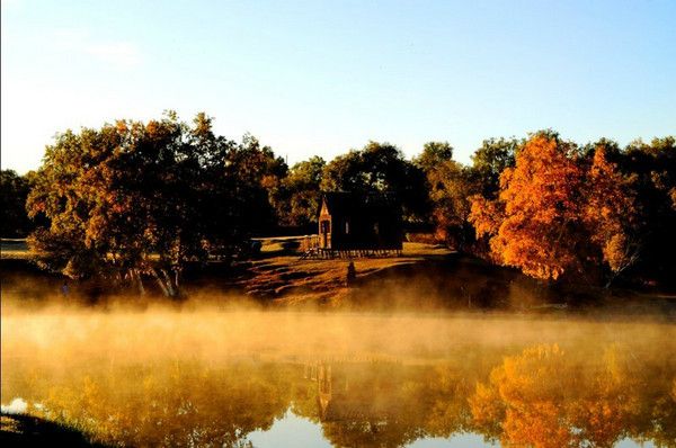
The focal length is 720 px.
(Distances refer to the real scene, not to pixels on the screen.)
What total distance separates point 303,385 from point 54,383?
11505mm

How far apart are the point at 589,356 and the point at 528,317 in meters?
18.0

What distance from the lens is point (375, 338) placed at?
160 feet

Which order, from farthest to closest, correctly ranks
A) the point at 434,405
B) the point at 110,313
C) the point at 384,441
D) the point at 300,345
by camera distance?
the point at 110,313 > the point at 300,345 > the point at 434,405 > the point at 384,441

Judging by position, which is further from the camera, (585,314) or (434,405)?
(585,314)

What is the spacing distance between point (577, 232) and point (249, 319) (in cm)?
3269

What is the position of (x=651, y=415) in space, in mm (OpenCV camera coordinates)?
(12598, 7713, 28859)

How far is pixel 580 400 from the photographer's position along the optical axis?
31188 mm

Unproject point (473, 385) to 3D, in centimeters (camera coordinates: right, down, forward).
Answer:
(643, 766, 3406)

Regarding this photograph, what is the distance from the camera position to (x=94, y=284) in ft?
232

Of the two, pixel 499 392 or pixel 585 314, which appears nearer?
pixel 499 392

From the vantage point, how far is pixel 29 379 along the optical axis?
33.7 meters

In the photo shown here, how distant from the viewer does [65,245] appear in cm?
6562

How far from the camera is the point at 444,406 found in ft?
98.5

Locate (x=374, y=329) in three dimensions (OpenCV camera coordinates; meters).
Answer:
(2.70, 7.76, 52.97)

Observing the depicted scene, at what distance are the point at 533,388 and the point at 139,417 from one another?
697 inches

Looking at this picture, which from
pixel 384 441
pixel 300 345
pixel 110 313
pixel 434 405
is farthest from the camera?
pixel 110 313

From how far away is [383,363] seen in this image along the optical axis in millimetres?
39688

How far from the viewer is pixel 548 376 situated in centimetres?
3603

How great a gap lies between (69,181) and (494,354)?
1655 inches

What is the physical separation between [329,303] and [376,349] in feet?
64.9

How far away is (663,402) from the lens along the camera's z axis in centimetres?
3102

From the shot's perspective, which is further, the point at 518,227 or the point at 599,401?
the point at 518,227
